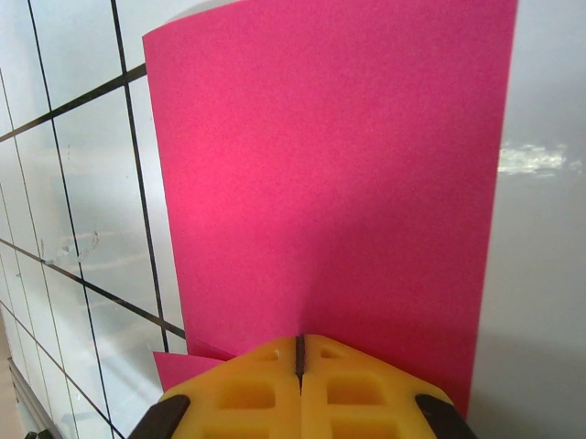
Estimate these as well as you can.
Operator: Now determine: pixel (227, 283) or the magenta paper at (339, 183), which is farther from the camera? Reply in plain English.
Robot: Between pixel (227, 283) and the magenta paper at (339, 183), the one lying at greater depth is pixel (227, 283).
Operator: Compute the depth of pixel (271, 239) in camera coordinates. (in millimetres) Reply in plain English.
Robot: The estimated depth of pixel (271, 239) from the camera is 96 mm.
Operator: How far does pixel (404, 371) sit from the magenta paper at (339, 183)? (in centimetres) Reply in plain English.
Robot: The magenta paper at (339, 183) and pixel (404, 371) are 4.1 cm apart.
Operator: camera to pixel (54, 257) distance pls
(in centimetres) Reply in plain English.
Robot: The range from the camera to pixel (54, 257) is 25.8 cm.
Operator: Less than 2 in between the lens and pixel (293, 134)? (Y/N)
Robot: N
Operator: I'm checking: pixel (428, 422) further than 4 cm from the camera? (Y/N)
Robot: Y
